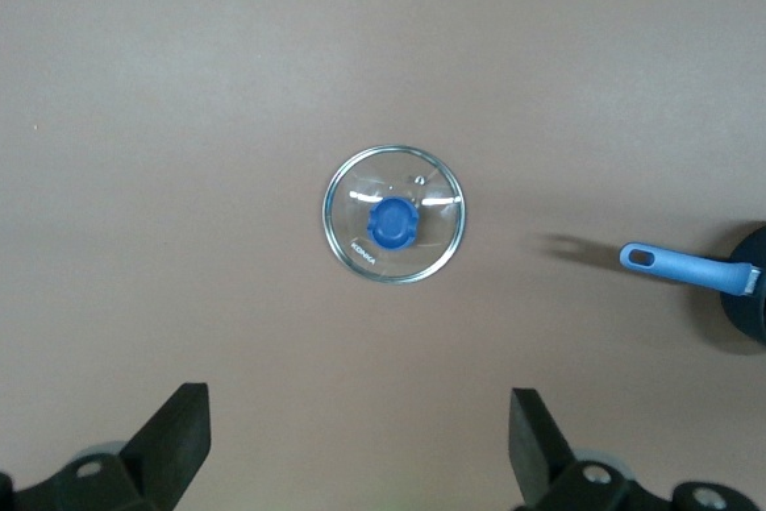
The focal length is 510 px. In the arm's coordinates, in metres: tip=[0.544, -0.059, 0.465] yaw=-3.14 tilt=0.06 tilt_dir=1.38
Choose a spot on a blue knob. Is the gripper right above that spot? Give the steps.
Blue knob: at (392, 224)
Going straight down, the gripper lands at: (387, 226)
Gap right in the image ~ 0.006 m
Gap up in the image ~ 0.002 m
Image right, in the arm's axes = (cos(yaw), sin(yaw)) = (cos(-3.14), sin(-3.14)) = (-1.000, -0.002)
Image up, in the arm's axes = (-sin(yaw), cos(yaw)) = (0.002, -1.000)
Move = gap right * image right + gap up * image up = 0.006 * (-1.000, -0.002) + 0.002 * (0.002, -1.000) = (-0.006, -0.002) m
Goal = tip + move = (0.544, -0.059) + (-0.006, -0.002) = (0.538, -0.061) m
Length of the move = sqrt((-0.006)**2 + (-0.002)**2) = 0.006 m
Lined up (within 0.02 m)? 0.006 < 0.02, so yes
